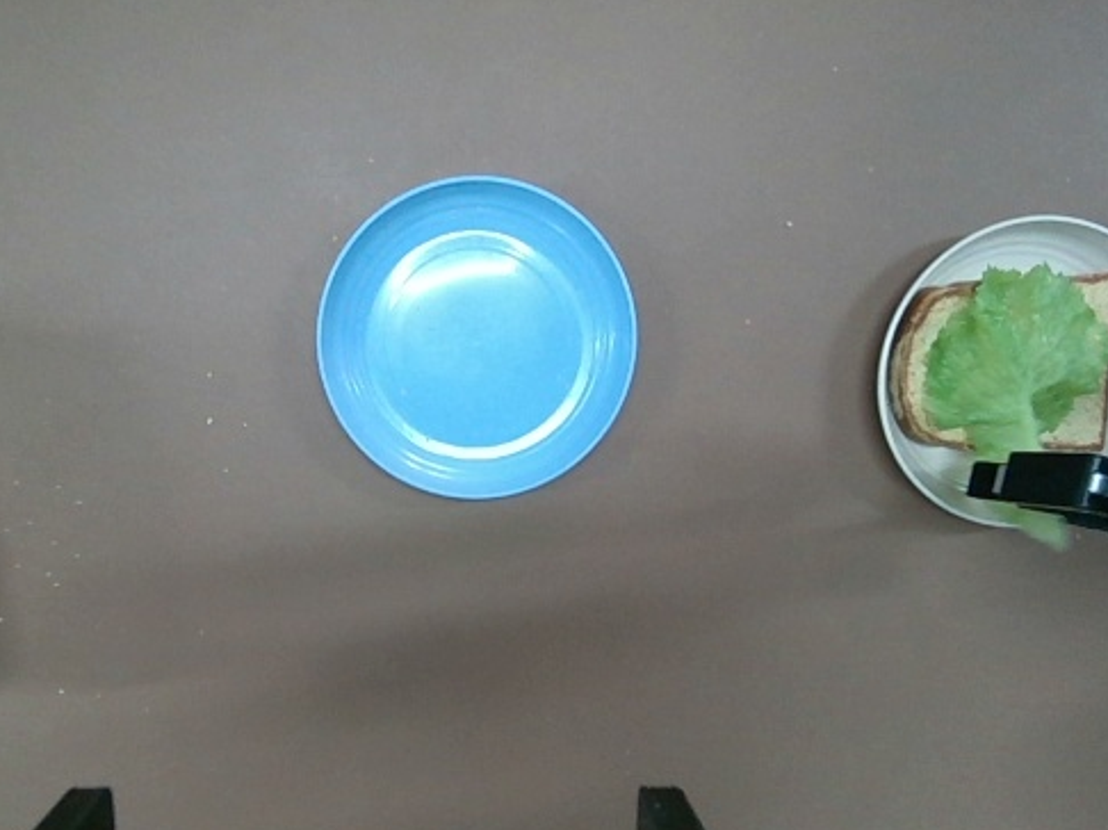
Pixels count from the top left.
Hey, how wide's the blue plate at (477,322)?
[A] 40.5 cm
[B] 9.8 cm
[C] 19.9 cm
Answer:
[C] 19.9 cm
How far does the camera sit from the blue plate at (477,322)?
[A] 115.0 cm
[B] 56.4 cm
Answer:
[B] 56.4 cm
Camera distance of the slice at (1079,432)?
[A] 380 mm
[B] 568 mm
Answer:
[B] 568 mm
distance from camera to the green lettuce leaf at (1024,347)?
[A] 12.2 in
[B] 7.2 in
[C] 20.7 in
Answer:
[C] 20.7 in
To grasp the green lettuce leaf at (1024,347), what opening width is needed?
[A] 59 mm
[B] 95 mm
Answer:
[B] 95 mm
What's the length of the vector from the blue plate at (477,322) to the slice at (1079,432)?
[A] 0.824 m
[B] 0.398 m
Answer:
[B] 0.398 m
